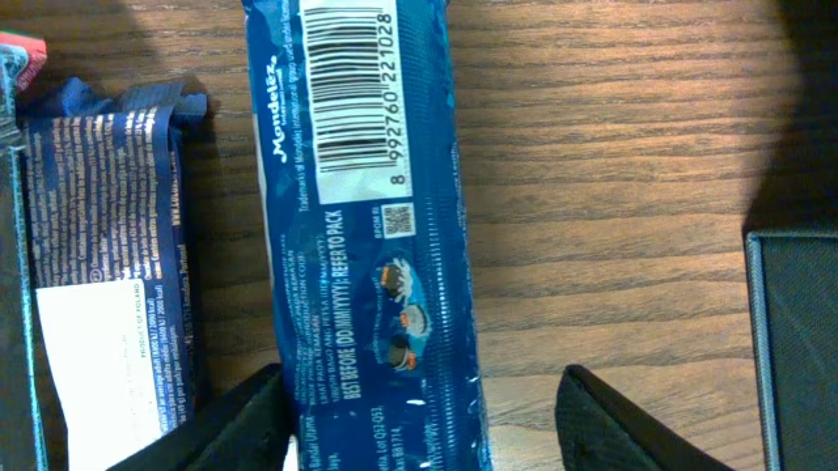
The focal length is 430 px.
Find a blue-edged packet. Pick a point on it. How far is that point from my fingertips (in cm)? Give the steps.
Where the fingertips would meet: at (418, 386), depth ~ 9.5 cm
Blue-edged packet: at (354, 83), depth ~ 7.5 cm
Forward = object depth - fingertip depth = 7.5 - 9.5 = -2.0 cm
Right of the fingertips ~ -1.1 cm
Down from the fingertips ~ -6.1 cm
Straight-line distance = sqrt(forward**2 + right**2 + down**2) = sqrt((-2.0)**2 + (-1.1)**2 + (-6.1)**2) = 6.5 cm
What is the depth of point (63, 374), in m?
0.084
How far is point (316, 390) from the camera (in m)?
0.076
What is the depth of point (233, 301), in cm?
11.3
